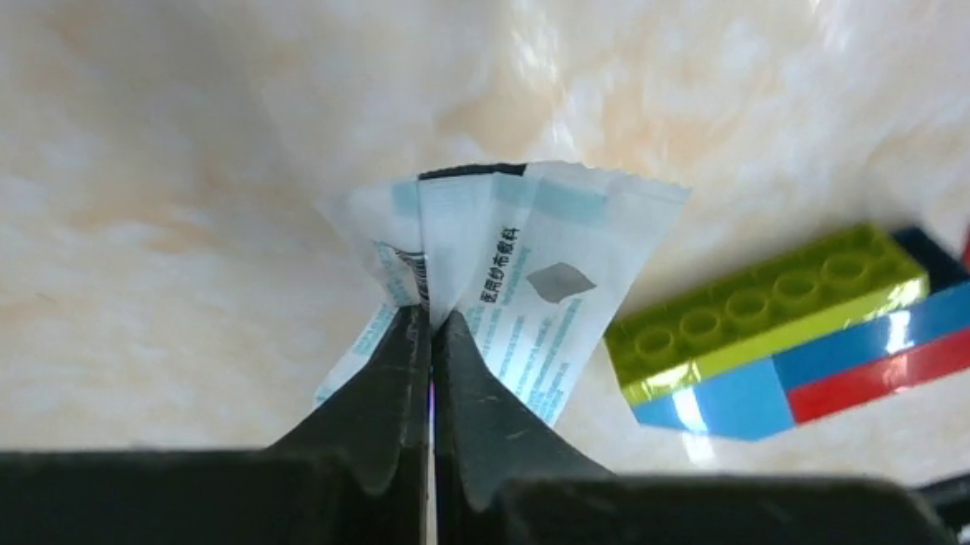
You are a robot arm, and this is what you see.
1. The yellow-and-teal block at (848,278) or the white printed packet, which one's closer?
white printed packet
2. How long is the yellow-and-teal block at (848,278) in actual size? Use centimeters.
9.7
